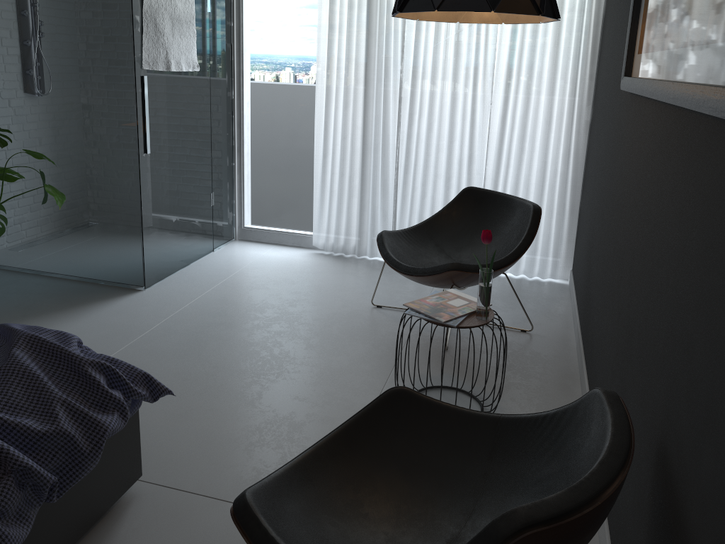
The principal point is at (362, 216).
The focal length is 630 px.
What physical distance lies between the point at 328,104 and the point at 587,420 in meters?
3.25

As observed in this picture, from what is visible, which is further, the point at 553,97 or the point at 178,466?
the point at 553,97

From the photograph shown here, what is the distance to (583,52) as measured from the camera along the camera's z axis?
3.89 metres

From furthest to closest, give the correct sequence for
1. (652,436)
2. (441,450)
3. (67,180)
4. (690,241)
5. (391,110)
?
(391,110), (67,180), (441,450), (652,436), (690,241)

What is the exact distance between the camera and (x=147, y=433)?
7.78ft

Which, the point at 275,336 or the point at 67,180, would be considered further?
the point at 67,180

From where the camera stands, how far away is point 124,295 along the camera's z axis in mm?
3710

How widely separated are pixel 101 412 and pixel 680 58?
172 centimetres

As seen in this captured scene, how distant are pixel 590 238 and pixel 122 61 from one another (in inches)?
107

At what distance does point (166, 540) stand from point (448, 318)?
3.99 ft

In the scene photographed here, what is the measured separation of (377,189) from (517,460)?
2.98 metres

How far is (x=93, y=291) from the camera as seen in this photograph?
12.3 ft

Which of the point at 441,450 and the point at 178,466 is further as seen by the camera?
the point at 178,466

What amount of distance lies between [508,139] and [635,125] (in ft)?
6.55

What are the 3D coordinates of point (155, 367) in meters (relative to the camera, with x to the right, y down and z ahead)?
(-0.95, 0.69, 2.87)

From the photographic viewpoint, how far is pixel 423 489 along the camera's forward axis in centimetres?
167

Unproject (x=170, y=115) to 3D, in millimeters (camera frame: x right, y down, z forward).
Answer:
(-1188, -620, 3864)

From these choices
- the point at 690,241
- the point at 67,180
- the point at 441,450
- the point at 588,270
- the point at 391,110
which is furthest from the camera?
the point at 391,110

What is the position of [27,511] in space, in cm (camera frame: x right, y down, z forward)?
(-76, 67, 142)

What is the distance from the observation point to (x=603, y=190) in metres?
2.88

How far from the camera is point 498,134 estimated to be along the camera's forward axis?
13.6 feet

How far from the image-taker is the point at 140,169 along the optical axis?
362 centimetres

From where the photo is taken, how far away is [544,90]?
13.2 ft
